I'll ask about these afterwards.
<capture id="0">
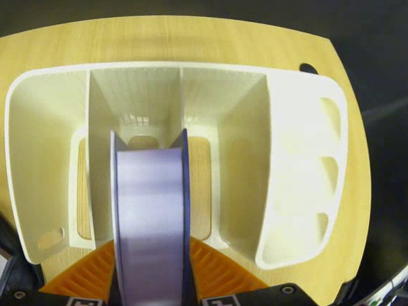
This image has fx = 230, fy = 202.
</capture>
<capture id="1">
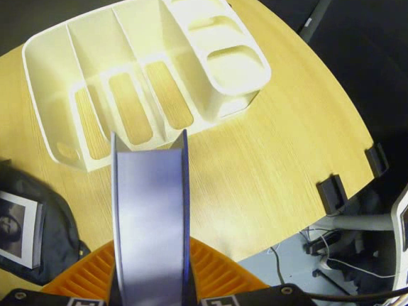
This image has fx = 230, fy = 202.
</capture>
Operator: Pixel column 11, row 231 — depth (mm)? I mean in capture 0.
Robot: About 259 mm.
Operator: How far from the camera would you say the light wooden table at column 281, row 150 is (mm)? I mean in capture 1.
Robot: About 422 mm.
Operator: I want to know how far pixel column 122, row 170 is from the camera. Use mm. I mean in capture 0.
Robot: About 111 mm.
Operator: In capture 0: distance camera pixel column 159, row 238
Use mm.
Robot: About 107 mm.
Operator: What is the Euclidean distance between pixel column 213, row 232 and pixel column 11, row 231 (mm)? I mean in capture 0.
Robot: About 338 mm.
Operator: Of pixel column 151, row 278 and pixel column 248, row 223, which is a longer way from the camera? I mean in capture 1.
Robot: Pixel column 248, row 223.
